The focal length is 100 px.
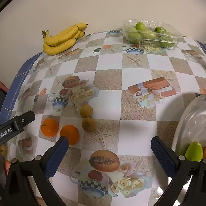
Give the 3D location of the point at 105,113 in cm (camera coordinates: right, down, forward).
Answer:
(0.5, 1.9, 18.5)

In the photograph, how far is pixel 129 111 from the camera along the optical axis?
17.4cm

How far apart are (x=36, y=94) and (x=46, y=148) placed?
0.185 meters

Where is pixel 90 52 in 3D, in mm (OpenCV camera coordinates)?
(-40, -160, 283)

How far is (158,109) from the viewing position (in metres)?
0.161

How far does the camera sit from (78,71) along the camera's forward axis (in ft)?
0.837

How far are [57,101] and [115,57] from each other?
193 millimetres

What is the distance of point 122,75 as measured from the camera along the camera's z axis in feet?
0.697

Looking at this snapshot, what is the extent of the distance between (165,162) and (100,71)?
0.224 m

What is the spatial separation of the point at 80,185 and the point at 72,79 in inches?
9.71

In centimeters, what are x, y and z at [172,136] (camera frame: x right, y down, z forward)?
(12.1, 5.7, 13.4)

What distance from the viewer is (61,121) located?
0.203m

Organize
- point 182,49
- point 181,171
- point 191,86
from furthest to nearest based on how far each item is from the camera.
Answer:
point 182,49 → point 191,86 → point 181,171

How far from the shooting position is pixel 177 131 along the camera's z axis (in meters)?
0.108

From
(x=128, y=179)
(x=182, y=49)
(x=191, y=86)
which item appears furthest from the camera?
(x=182, y=49)

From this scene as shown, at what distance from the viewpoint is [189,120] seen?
12.7 centimetres

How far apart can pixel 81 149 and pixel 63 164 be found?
0.186 feet

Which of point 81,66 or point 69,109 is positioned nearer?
point 69,109

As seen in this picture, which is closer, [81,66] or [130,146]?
[130,146]

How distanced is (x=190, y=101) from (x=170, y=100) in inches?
2.02

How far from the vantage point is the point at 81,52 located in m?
0.298

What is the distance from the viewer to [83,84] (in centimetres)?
23.0
